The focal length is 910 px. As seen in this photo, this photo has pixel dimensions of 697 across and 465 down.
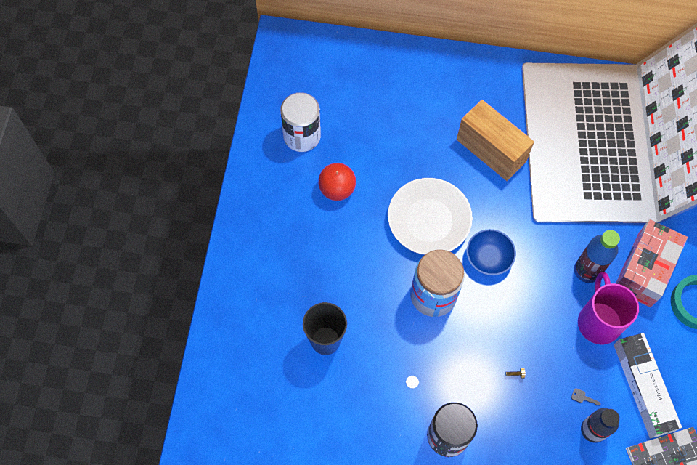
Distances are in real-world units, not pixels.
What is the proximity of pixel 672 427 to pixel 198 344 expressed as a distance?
842 millimetres

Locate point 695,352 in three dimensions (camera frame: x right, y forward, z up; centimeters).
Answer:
(63.0, 165.4, -21.8)

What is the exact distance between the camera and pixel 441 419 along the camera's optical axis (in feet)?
4.899

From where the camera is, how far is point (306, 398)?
1615 millimetres

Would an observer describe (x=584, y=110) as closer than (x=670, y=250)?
No

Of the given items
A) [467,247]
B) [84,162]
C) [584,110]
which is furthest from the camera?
[84,162]

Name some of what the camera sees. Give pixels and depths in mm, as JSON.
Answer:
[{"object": "bottle", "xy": [600, 425], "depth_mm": 1513}, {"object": "plate", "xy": [430, 216], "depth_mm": 1749}]

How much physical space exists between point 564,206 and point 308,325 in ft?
1.804

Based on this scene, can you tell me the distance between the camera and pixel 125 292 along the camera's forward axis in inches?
94.18

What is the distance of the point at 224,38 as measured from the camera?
2.700 m

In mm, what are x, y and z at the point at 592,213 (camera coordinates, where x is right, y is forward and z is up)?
(467, 1746, 37)

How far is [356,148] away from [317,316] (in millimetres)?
378

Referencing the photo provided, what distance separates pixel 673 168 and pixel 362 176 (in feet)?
1.939

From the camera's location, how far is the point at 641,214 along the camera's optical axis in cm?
174.6

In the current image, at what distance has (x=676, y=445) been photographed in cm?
158.0

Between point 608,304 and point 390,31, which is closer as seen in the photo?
point 608,304

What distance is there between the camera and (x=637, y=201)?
175.6 centimetres

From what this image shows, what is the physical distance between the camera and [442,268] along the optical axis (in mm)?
1572
